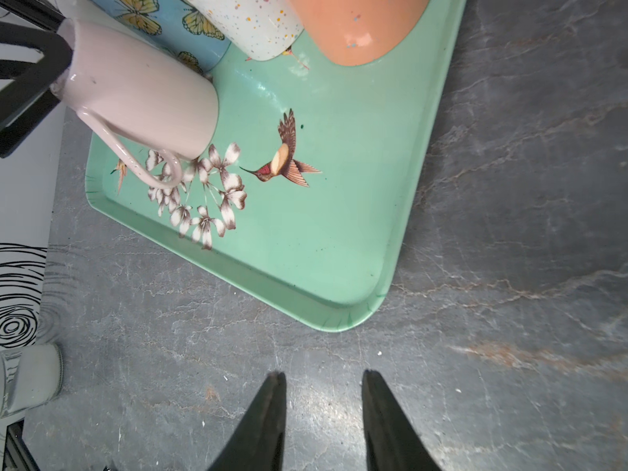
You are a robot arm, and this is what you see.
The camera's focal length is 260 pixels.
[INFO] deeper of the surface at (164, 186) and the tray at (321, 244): The surface at (164, 186).
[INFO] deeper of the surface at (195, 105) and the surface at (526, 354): The surface at (195, 105).
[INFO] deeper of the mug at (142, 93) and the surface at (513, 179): The mug at (142, 93).
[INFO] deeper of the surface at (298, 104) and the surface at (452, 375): The surface at (298, 104).
